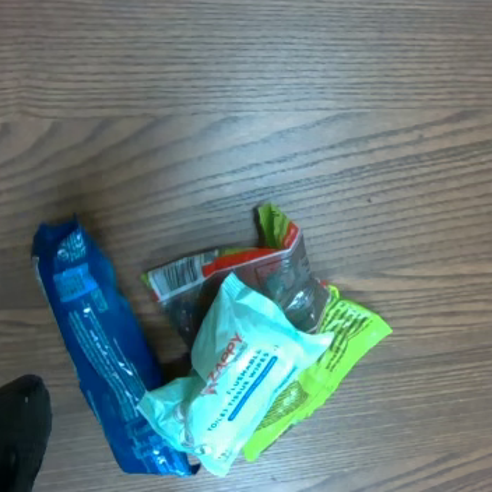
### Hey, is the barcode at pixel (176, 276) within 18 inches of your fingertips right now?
Yes.

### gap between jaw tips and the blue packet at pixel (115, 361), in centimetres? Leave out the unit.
21.9

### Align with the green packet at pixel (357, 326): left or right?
right

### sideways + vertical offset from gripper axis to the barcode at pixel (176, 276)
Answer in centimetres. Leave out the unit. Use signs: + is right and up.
[-7.0, -8.1]

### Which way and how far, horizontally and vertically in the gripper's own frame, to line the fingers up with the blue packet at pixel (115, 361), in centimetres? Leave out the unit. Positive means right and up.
[-10.4, -12.0]

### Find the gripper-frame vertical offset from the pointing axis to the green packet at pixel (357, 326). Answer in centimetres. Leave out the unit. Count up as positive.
-13.1

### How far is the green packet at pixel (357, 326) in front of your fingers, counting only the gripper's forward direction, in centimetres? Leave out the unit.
20.2

